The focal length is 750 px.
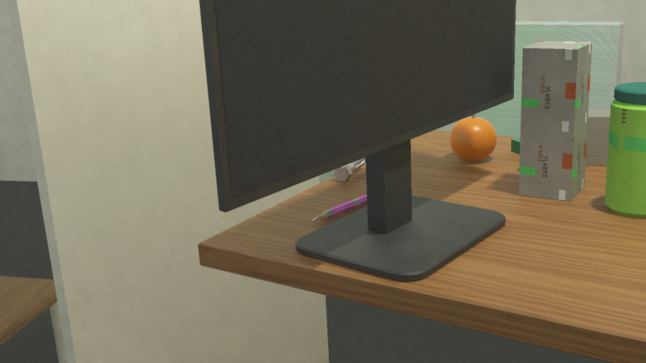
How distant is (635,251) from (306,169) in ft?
1.214

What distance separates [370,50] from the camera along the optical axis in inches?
30.07

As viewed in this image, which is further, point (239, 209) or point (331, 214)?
point (239, 209)

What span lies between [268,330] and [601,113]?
750 mm

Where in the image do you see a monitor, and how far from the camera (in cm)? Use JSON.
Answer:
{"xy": [353, 106], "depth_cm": 75.6}

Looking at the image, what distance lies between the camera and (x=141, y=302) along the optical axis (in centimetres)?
117.7

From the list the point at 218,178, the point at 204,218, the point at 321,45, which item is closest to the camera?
the point at 218,178

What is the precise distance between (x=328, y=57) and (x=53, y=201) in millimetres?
498

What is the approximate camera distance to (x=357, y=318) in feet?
7.599

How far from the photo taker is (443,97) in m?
0.891

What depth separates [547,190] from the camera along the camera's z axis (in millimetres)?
973

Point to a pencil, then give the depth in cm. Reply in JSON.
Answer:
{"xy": [342, 208], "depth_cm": 95.9}

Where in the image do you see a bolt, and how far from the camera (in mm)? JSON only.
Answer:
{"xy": [347, 171], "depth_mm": 1084}

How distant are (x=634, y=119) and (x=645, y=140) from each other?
0.028 meters

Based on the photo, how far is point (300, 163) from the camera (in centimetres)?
70.4

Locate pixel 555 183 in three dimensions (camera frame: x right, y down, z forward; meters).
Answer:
(0.299, 0.002, 0.965)

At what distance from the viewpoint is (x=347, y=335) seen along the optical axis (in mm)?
2215

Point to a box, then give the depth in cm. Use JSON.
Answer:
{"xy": [554, 119], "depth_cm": 94.3}

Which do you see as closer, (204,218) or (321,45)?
(321,45)

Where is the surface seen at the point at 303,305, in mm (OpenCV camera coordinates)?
(-40, 261, 1576)

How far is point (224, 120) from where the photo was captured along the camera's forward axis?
0.621 meters
